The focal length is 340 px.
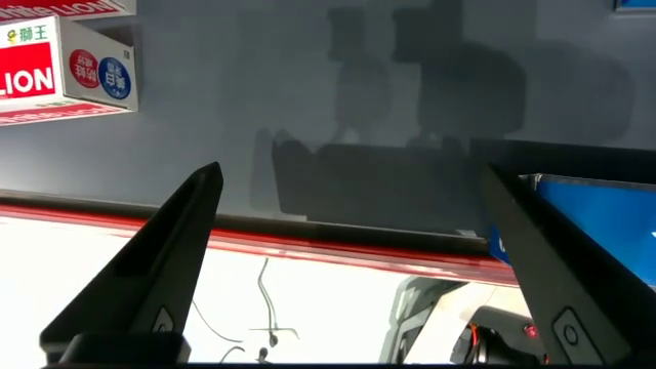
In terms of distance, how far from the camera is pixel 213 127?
17.8cm

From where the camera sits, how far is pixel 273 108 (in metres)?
0.171

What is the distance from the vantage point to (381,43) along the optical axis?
6.30 inches

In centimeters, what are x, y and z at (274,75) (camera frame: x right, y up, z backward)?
(-2.6, 5.7, -17.1)

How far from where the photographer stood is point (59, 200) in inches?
7.98

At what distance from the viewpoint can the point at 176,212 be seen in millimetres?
105

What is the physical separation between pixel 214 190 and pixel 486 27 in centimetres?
13.7

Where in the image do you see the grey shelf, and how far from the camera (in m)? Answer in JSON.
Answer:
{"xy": [306, 83], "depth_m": 0.168}

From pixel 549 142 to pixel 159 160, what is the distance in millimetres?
195

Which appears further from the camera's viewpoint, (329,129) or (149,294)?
(329,129)

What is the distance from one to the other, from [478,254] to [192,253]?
132 mm

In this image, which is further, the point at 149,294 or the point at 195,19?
the point at 195,19

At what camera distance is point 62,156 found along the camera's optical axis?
0.199 meters

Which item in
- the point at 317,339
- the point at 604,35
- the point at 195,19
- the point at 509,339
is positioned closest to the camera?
the point at 604,35

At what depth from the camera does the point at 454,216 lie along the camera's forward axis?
0.163 m

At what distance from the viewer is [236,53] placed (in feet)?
0.574

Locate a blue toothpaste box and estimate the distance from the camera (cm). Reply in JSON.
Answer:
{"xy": [605, 221], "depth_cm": 11.0}

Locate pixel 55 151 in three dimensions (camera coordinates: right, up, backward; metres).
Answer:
(-0.160, 0.022, -0.199)

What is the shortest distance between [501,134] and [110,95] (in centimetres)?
19.3
